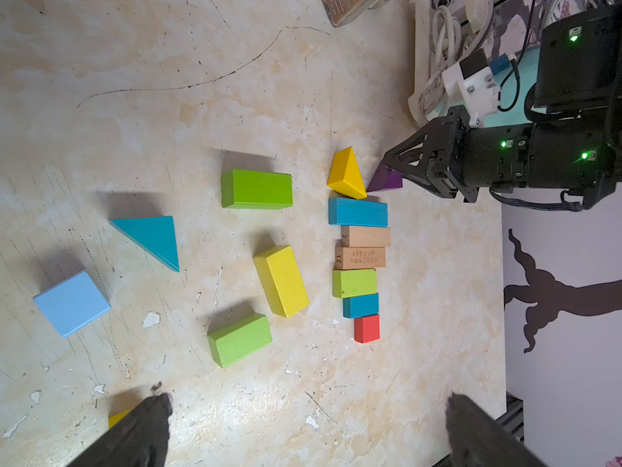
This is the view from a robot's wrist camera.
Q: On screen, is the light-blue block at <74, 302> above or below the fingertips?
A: The light-blue block at <74, 302> appears above the fingertips in the image.
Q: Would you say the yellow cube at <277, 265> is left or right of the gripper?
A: Relative to the end effector, the yellow cube at <277, 265> falls on the left.
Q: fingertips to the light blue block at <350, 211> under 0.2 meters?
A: no
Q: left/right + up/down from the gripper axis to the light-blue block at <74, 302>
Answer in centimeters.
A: Aligning the claw with the light-blue block at <74, 302> in the gripper's own frame takes 14.5 centimeters to the left and 2.7 centimeters down.
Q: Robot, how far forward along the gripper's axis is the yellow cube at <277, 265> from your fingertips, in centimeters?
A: Only counting the approach direction, the yellow cube at <277, 265> is forward of the fingertip plane by 17.6 centimeters.
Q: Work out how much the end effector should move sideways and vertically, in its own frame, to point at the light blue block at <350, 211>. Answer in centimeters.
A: In the gripper's own frame, pointing the fingers straight at the light blue block at <350, 211> calls for a shift of 5.8 centimeters to the right and 3.6 centimeters down.
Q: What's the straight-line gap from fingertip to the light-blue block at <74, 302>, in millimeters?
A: The distance separating the light-blue block at <74, 302> from the fingertips is 173 millimeters.
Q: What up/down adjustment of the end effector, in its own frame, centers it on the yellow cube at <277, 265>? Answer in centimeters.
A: The up/down offset of the yellow cube at <277, 265> from the tool axis, in the gripper frame, is 5.1 centimeters down.
